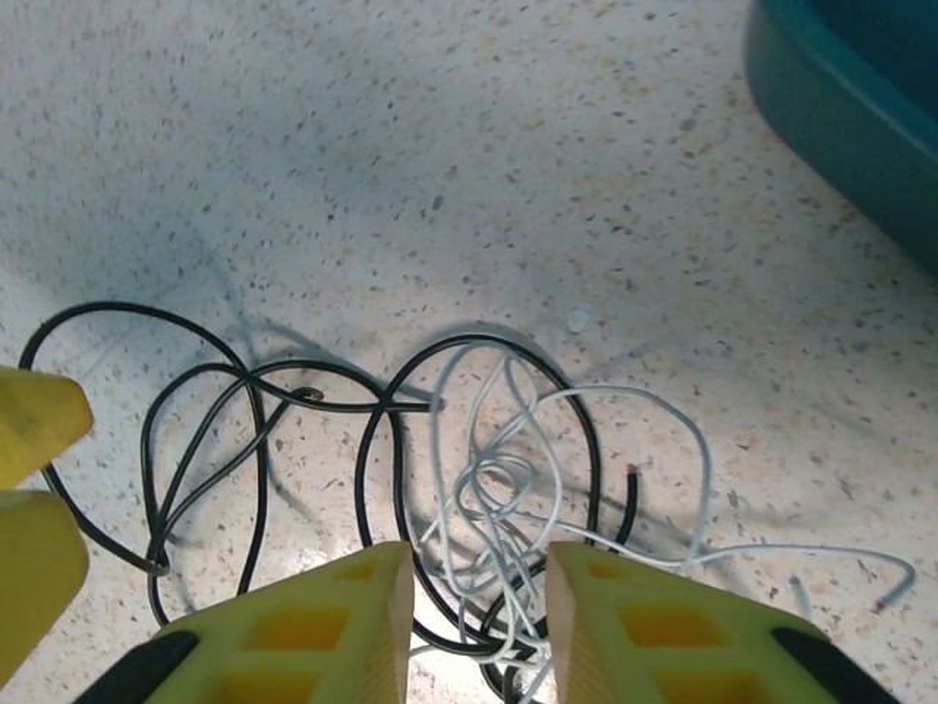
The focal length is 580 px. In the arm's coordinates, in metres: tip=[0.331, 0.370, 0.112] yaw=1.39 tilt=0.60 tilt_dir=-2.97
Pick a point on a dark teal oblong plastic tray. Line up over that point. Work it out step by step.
Dark teal oblong plastic tray: pixel (842, 72)
Where the gripper would land: (547, 491)
Offset right in the image ≈ 0.068 m
Offset up in the image ≈ 0.092 m
Image right, in the arm's axes = (cos(yaw), sin(yaw)) = (cos(1.39), sin(1.39)) = (0.180, 0.984)
Image up, in the arm's axes = (-sin(yaw), cos(yaw)) = (-0.984, 0.180)
Move = offset right × image right + offset up × image up = 0.068 × (0.180, 0.984) + 0.092 × (-0.984, 0.180) = (-0.078, 0.083) m
Goal = tip + move = (0.331, 0.370) + (-0.078, 0.083) = (0.253, 0.453) m
Length of the move = √((-0.078)² + 0.083²) = 0.114 m
Lined up to begin with (within 0.02 m)? 0.114 ≥ 0.02, so no
